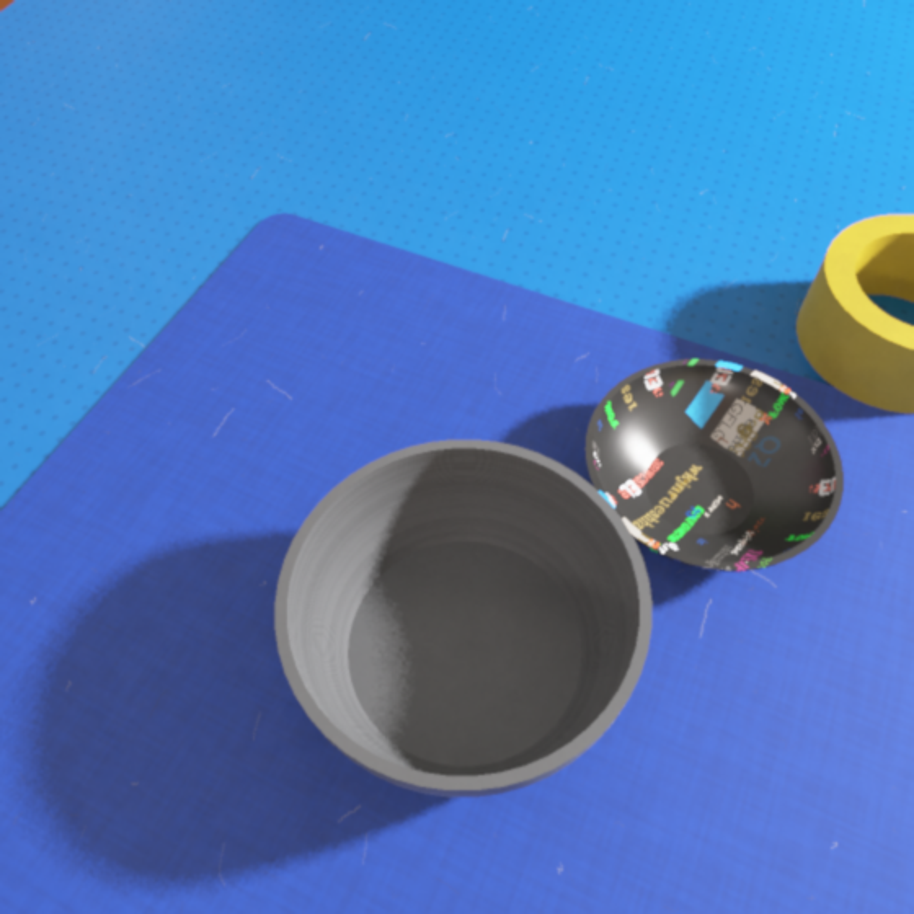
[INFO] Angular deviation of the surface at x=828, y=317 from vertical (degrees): 0 deg
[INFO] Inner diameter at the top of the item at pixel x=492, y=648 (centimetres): 14.0 cm
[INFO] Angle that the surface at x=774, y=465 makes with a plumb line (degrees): 54 deg
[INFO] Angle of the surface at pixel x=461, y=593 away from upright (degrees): 90 deg
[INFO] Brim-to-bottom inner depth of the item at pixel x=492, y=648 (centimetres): 5.7 cm
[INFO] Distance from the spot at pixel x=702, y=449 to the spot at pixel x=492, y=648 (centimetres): 16.0 cm
